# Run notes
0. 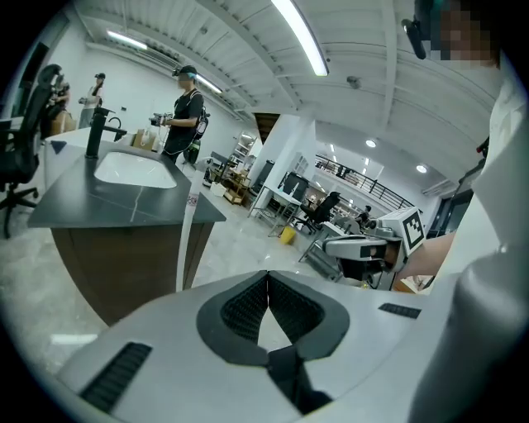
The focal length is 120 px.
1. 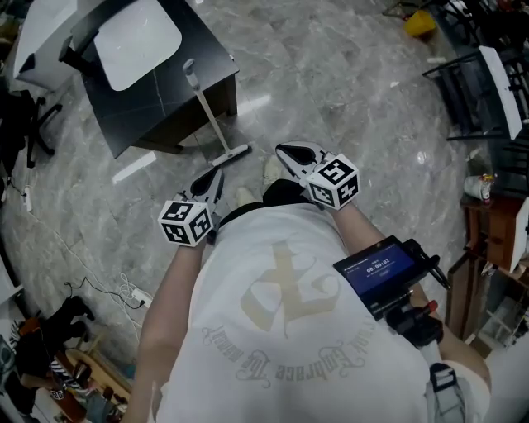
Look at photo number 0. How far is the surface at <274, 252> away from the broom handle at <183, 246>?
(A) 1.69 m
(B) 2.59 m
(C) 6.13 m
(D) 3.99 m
A
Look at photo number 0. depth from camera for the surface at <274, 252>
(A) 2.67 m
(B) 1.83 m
B
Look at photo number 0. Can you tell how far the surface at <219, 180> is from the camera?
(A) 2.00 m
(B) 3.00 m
B
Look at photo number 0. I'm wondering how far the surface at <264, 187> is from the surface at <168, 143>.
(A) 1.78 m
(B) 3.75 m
A
